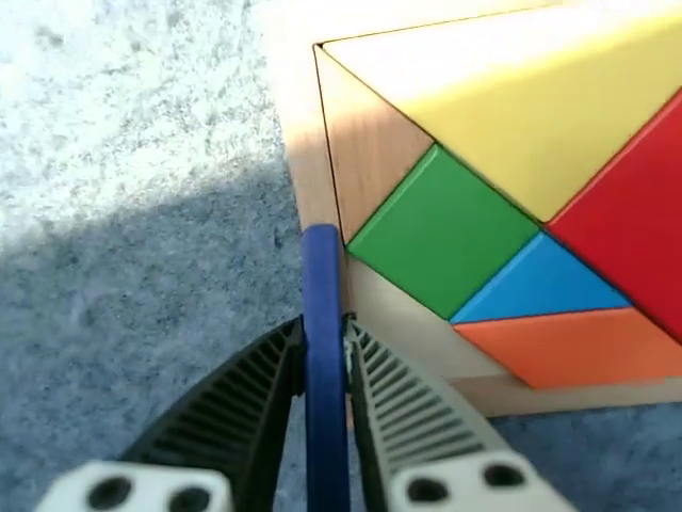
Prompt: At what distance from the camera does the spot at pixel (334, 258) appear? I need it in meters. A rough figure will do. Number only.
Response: 0.12

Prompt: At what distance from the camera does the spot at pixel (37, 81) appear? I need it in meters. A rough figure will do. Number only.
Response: 0.12

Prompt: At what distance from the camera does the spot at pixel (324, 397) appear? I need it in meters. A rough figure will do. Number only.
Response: 0.11

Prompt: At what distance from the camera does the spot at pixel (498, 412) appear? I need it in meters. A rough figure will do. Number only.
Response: 0.15

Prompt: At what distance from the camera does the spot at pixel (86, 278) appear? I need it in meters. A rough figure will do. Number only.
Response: 0.14

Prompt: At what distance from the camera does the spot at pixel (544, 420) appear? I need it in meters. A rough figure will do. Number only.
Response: 0.16

